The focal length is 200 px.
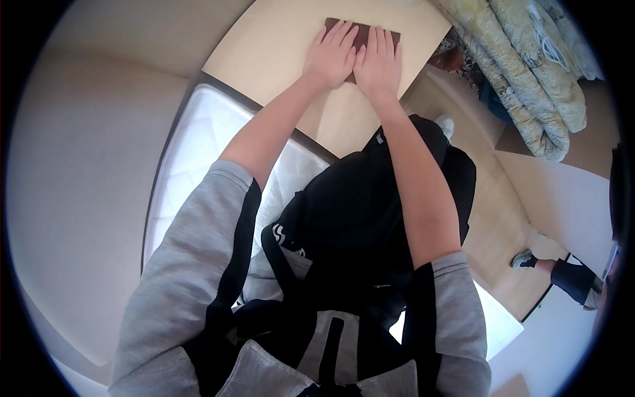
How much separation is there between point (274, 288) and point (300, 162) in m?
0.241

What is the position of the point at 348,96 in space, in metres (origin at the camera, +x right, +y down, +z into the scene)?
(0.062, -0.185, 0.347)

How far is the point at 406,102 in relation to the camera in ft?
2.554

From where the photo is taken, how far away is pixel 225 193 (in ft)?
0.551

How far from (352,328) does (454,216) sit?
17.4cm

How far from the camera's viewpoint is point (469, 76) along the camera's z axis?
58.5cm

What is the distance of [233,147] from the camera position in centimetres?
19.2

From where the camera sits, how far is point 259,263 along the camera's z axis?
371mm

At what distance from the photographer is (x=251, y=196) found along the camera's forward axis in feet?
0.634

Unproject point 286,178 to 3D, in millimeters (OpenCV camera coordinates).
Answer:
(-58, -33, 405)

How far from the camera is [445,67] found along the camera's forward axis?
0.522 metres

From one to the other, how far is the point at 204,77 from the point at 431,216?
516mm

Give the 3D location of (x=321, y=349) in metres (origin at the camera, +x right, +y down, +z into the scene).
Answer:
(0.006, 0.166, 0.172)

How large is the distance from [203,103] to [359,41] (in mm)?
362

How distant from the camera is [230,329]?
0.151 m

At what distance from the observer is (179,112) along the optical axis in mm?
380
